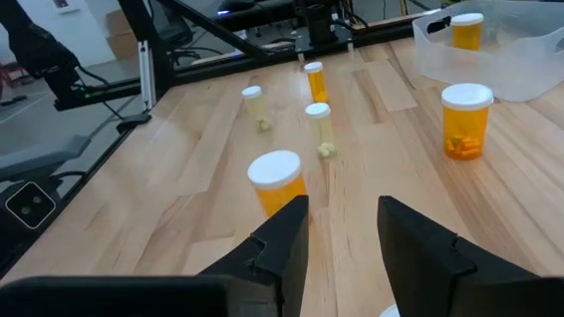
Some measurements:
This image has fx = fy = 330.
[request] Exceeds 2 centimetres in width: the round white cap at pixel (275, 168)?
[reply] Yes.
